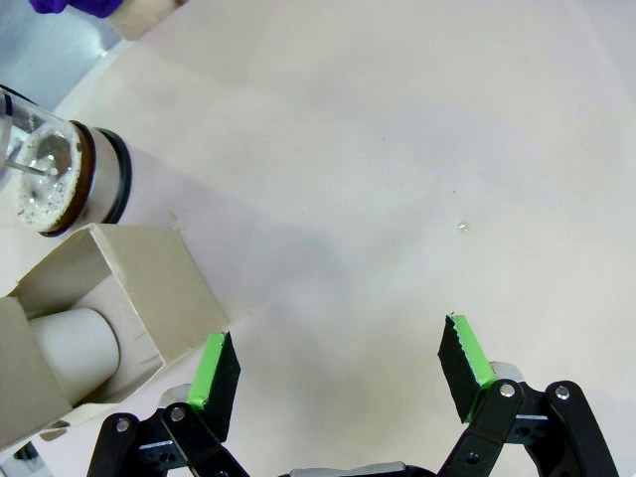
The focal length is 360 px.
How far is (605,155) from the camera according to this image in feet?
0.694

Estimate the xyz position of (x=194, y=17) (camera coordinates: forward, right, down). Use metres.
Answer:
(0.266, -0.111, -0.203)

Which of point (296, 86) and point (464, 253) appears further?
point (296, 86)

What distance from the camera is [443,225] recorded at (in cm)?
22.9

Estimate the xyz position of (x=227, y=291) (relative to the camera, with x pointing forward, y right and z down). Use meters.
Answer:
(0.247, -0.064, 0.034)

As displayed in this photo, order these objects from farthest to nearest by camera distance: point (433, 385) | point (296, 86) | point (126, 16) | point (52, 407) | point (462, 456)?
point (126, 16), point (296, 86), point (433, 385), point (52, 407), point (462, 456)

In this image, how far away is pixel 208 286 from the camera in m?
0.248

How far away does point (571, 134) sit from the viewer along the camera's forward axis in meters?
0.217

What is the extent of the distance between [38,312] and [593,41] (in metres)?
0.527

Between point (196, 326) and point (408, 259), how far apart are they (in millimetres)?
141

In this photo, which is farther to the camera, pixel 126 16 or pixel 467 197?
pixel 126 16

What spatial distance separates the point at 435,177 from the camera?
231 millimetres

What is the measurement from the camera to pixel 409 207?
0.233 metres

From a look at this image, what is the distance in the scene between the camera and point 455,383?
11.2cm

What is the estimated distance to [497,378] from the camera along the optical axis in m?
0.093

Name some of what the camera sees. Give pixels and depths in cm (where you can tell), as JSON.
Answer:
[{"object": "pitcher", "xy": [60, 174], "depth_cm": 20.3}, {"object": "carrier", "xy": [120, 299]}]

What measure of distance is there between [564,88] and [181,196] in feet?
1.025
